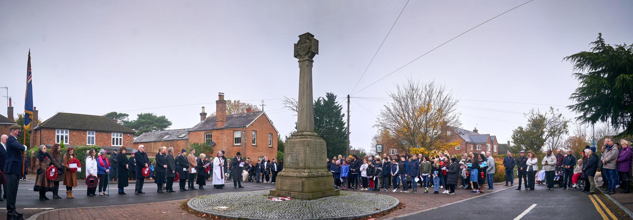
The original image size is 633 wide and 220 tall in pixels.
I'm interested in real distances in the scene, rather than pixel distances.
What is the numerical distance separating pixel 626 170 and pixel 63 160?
1772cm

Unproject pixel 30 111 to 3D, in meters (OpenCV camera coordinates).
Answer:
(-9.33, 0.06, 11.73)

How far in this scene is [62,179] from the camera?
11078mm

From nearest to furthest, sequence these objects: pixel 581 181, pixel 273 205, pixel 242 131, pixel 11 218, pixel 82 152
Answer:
pixel 11 218 < pixel 273 205 < pixel 581 181 < pixel 82 152 < pixel 242 131

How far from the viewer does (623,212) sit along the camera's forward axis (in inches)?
320

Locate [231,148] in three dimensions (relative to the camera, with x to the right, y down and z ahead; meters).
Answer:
(-9.28, 4.29, 39.50)

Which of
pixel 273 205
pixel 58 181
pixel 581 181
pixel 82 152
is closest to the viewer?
pixel 273 205

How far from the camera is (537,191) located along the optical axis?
557 inches

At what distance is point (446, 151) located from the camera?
31.3m

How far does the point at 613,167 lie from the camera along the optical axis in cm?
1153

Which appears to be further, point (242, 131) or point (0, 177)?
point (242, 131)

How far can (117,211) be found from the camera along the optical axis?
8.79 metres

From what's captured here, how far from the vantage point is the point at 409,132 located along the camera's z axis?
30219 millimetres

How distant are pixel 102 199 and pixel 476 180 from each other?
43.8 ft

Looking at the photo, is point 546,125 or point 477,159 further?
point 546,125

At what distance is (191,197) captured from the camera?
12203 millimetres

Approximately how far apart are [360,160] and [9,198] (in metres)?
13.8

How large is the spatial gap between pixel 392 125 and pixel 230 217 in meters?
25.4

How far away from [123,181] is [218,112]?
2799 centimetres

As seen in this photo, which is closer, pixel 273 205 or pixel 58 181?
pixel 273 205

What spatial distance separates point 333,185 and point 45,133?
35742mm

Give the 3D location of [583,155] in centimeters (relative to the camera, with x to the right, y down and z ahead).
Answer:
(1033, 177, 1392)

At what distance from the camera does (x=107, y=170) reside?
1264cm
